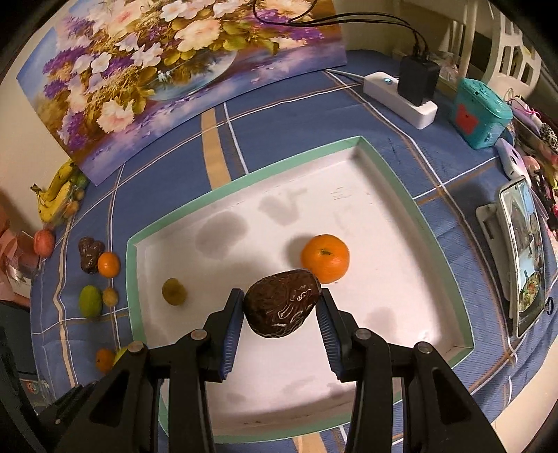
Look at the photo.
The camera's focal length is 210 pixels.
> For a two-finger grasp, how wide is the dark brown wrinkled fruit at (278, 302), in millimetres?
Close to 43 millimeters.
> Which has the larger distance to the camera, the orange at (324, 255) or the power strip at (380, 85)?
The power strip sits farther back.
> Estimate the distance from the camera to the dark brown wrinkled fruit at (278, 302). Use millimetres.
It's roughly 104 millimeters from the lens.
